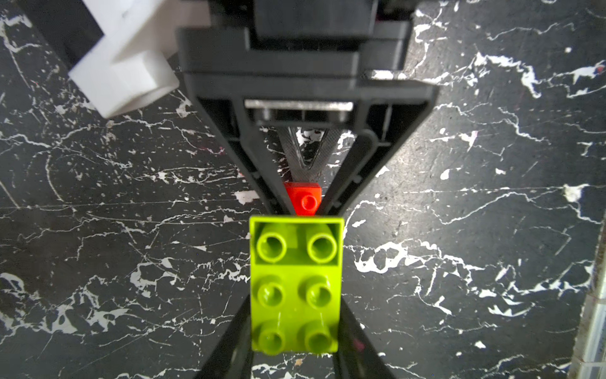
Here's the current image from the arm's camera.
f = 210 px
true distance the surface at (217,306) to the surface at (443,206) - 204 mm
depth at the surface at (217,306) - 185 mm
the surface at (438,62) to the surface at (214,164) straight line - 177 mm
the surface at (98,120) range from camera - 157 mm
